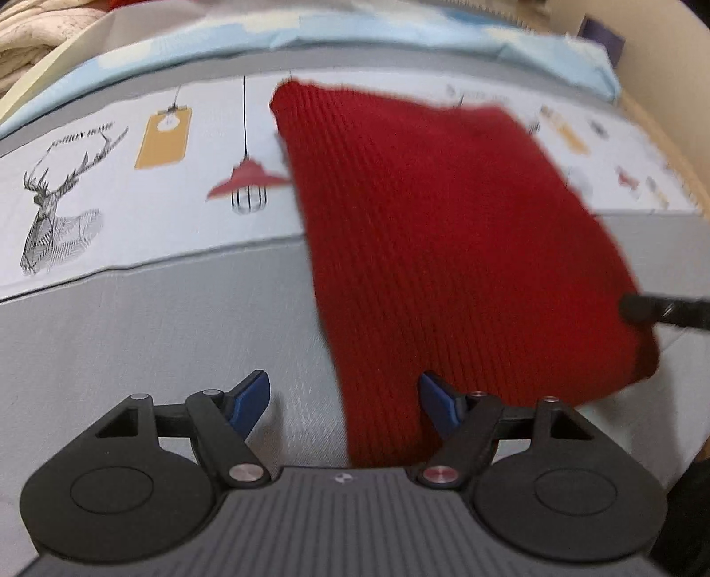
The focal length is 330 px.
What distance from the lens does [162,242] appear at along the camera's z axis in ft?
0.829

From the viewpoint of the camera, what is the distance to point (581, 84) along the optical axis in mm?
592

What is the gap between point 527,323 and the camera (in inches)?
6.19

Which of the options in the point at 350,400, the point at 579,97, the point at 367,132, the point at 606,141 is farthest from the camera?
the point at 579,97

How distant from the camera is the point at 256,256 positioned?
0.256 m

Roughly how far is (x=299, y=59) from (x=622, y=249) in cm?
55.7

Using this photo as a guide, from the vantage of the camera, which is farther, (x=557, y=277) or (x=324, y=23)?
(x=324, y=23)

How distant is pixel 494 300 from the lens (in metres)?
0.159

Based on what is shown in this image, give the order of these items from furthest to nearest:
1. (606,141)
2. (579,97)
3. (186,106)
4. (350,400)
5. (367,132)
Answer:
1. (579,97)
2. (606,141)
3. (186,106)
4. (367,132)
5. (350,400)

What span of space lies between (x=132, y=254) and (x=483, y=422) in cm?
28.6

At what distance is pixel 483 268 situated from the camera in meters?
0.163

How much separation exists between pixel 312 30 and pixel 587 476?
2.258 feet

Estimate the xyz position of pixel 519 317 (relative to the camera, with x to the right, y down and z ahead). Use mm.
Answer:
(92, 11, 158)

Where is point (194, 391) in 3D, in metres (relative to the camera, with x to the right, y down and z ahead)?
(-0.103, 0.065, 0.203)

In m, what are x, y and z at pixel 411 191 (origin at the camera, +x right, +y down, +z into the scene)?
(0.037, -0.059, 0.179)

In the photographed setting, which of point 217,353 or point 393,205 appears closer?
point 393,205

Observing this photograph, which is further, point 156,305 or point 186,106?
point 186,106

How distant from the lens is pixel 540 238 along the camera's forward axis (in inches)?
6.99

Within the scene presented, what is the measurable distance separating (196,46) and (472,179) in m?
0.561

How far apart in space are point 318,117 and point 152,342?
0.678ft

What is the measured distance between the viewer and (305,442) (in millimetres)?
198

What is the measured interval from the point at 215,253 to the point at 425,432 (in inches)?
8.06

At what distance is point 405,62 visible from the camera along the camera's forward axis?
1.515 feet
